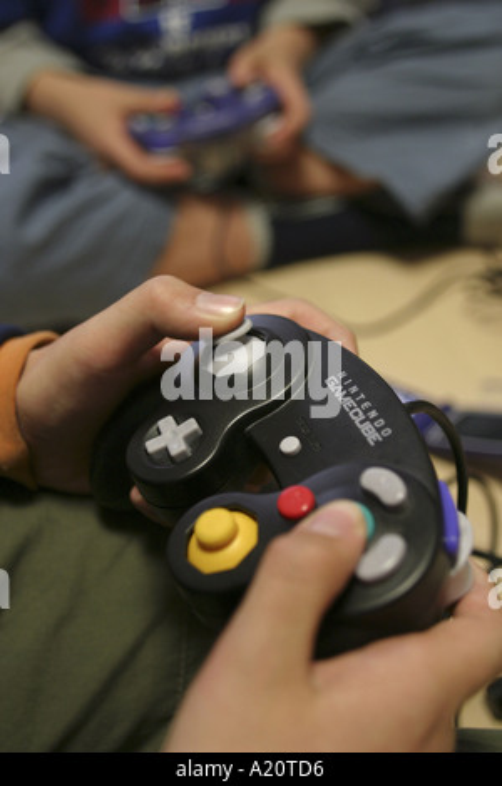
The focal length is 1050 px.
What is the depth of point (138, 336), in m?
0.505
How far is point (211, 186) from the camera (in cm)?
86.7
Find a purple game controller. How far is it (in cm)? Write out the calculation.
Pixel: (211, 129)
Edge pixels: (144, 148), (278, 109)
Size in the image = sqrt((278 - 144)**2 + (148 - 109)**2) = 140 px
Actual size ~ 10.8 cm
Distance = focal length * actual size / size in the image = 1050 * 10.8 / 140 = 81.0 cm
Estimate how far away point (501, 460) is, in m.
0.627
